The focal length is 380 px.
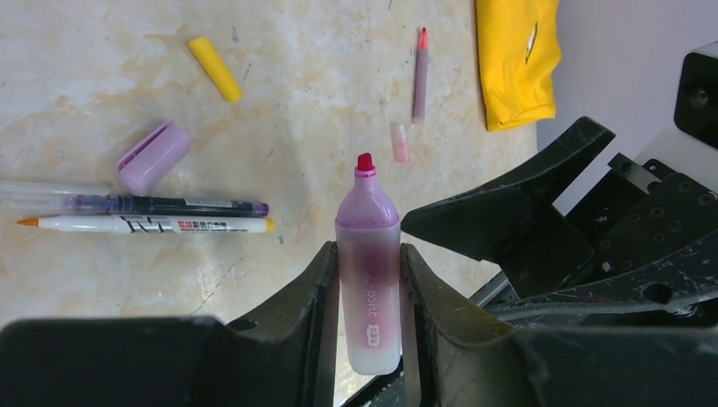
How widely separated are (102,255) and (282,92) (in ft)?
0.516

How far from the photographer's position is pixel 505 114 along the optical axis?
524mm

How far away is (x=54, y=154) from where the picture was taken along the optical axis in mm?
187

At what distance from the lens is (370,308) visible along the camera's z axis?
0.484 ft

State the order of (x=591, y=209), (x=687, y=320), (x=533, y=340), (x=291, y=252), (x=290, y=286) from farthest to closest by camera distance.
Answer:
(x=291, y=252)
(x=591, y=209)
(x=687, y=320)
(x=290, y=286)
(x=533, y=340)

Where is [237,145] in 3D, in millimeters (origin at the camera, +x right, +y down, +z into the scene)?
(-82, -39, 258)

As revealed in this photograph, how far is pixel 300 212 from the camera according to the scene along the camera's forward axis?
29.8 centimetres

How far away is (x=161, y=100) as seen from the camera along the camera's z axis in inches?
8.73

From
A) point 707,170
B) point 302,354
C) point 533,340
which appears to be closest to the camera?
point 533,340

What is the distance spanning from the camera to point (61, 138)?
0.189 meters

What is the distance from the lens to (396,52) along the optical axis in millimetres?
380

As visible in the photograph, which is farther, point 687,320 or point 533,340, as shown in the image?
point 687,320

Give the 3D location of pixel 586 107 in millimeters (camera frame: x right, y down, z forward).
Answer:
(421, -178, 680)

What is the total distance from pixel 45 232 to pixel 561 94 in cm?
77.9

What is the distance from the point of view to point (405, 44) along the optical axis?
0.391 meters

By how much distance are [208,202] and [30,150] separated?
8.7 centimetres

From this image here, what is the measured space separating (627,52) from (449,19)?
392 millimetres

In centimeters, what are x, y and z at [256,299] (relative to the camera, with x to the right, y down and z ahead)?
(-7.3, 6.9, 27.3)

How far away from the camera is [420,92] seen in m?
0.402

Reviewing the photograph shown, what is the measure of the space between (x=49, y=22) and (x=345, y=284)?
18.9 centimetres

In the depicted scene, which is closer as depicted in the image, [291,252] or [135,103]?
[135,103]

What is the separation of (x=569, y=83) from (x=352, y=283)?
2.369 ft
